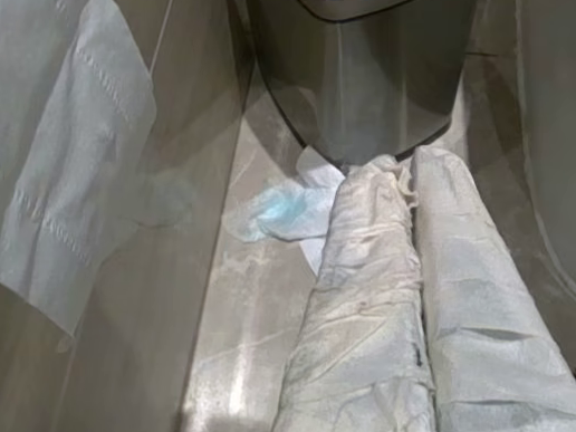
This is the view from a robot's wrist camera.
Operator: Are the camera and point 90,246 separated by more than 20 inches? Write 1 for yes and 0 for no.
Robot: 0
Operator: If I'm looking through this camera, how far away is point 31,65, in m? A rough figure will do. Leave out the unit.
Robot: 0.21
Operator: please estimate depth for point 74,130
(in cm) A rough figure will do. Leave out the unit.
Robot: 24
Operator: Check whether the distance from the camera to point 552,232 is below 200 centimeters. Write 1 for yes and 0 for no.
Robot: 1
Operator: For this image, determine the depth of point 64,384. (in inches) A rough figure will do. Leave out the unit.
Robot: 19
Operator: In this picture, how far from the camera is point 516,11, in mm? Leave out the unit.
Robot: 939
